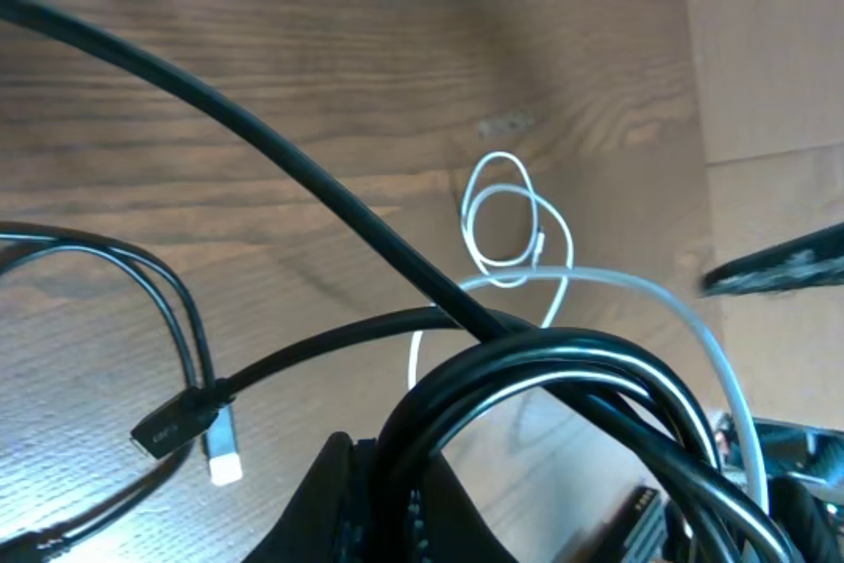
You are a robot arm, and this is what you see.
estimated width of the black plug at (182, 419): 0.022 meters
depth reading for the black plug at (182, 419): 0.242 meters
